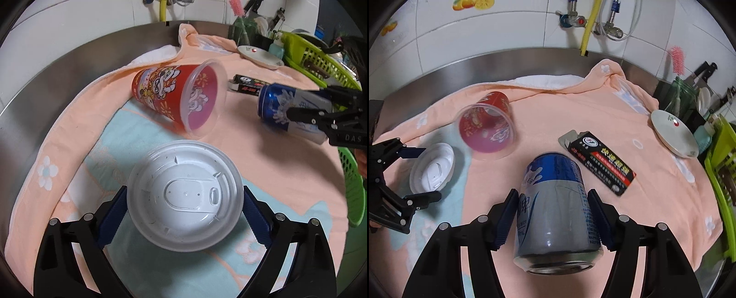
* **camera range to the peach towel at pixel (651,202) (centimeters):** 17.5
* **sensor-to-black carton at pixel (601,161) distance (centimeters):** 19.4
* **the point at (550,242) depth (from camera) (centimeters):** 6.9
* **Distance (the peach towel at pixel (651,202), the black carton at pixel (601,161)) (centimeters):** 11.3
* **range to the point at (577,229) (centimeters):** 7.7
